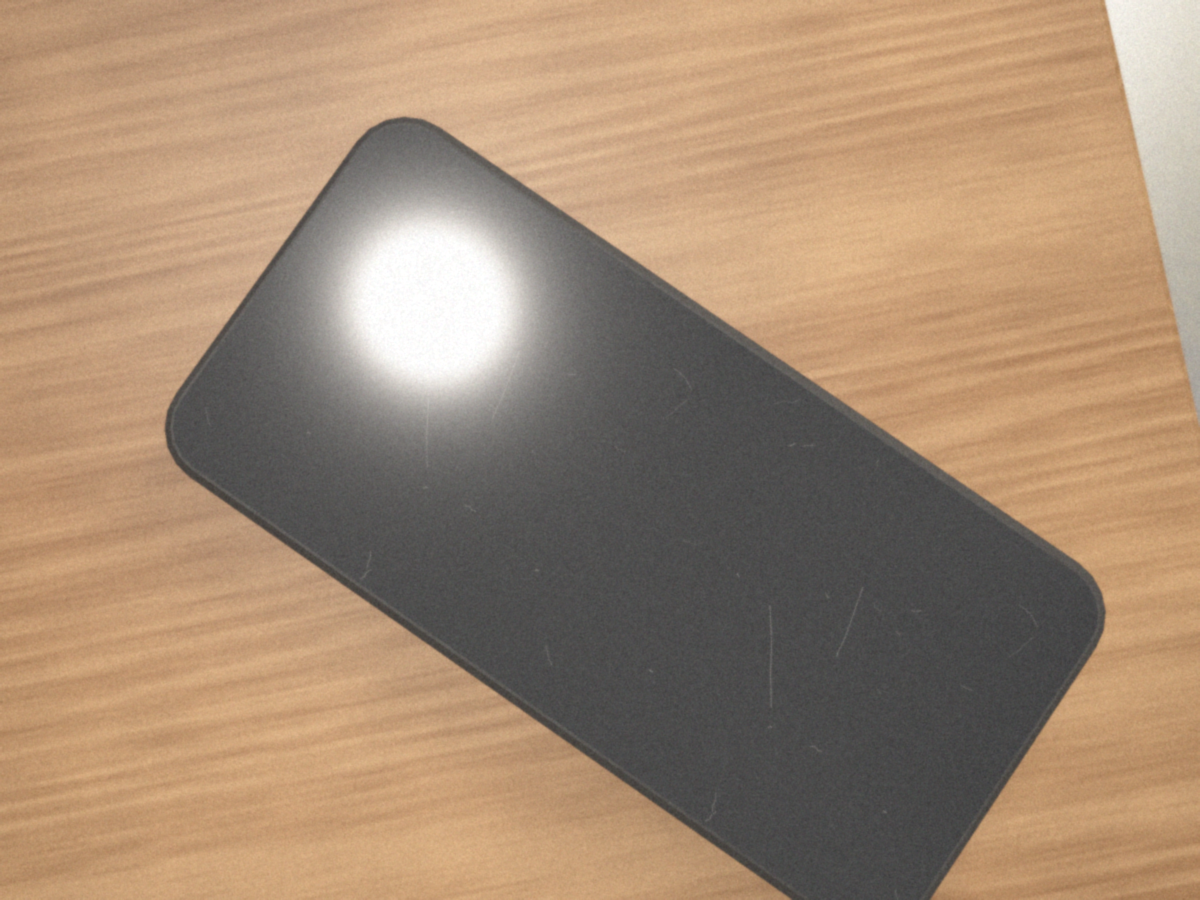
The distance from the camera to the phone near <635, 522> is 20 cm.
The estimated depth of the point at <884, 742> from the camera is 20 cm.
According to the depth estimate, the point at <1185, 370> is 21 cm from the camera.
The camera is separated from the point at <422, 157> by 21 cm.
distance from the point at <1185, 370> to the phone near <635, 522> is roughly 10 cm
